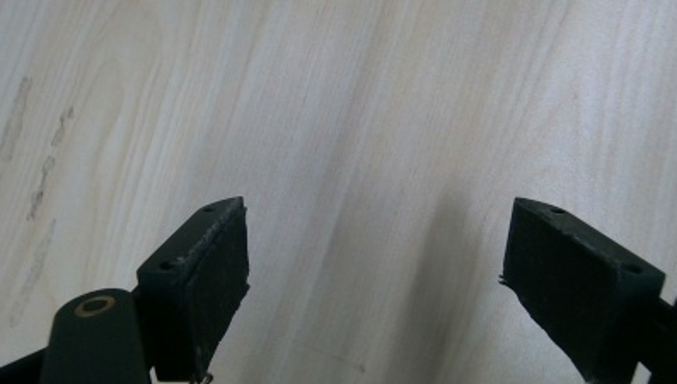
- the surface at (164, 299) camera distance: 7 centimeters
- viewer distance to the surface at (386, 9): 14 centimeters
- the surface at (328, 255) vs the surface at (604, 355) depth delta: 7 centimeters
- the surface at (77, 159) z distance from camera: 16 centimeters
